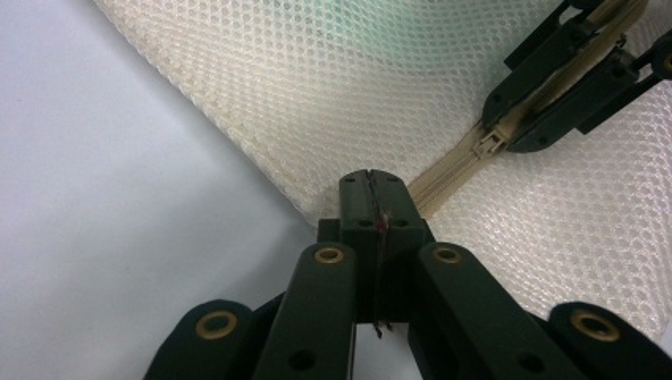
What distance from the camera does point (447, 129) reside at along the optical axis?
0.132 m

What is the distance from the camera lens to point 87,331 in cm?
9.2

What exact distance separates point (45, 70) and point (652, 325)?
0.214m

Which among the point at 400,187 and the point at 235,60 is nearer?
the point at 400,187

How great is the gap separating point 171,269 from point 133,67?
0.263 feet

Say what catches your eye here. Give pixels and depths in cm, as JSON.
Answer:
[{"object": "zip", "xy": [442, 179], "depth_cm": 11.0}]

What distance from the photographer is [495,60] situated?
143 millimetres

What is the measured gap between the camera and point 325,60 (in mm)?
137

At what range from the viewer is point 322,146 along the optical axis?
12.4cm

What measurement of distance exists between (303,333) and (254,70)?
10.9cm

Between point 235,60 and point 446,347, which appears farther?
point 235,60

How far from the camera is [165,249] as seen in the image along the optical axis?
0.341 feet

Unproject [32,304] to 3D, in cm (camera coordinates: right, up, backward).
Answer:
(-8.3, -3.1, -9.3)

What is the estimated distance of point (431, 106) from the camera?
136mm

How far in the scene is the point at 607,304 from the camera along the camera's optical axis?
0.099m

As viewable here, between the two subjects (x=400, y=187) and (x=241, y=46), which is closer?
(x=400, y=187)

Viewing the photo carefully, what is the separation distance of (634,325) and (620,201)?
0.162 feet

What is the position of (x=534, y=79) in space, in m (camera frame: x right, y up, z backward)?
(0.067, 0.037, -0.115)
